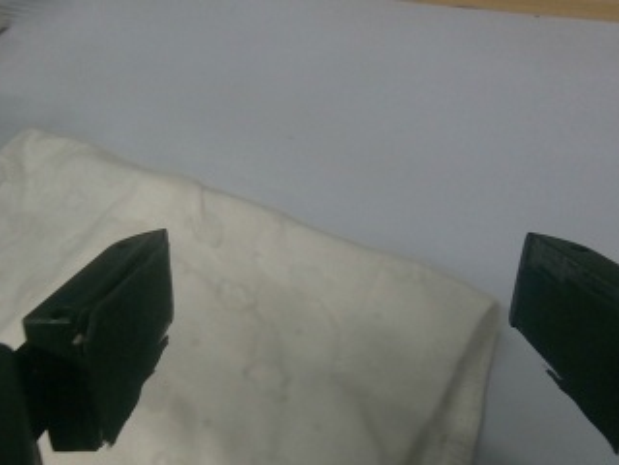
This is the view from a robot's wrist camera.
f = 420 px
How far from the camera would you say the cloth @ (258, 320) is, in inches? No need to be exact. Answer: About 7 inches
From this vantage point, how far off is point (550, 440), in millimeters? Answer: About 136 millimeters
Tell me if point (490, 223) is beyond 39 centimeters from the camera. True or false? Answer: False
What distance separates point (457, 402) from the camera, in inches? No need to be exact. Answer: About 6 inches
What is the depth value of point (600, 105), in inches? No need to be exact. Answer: About 9 inches
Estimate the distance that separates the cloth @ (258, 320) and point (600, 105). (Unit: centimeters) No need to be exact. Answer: About 20 centimeters
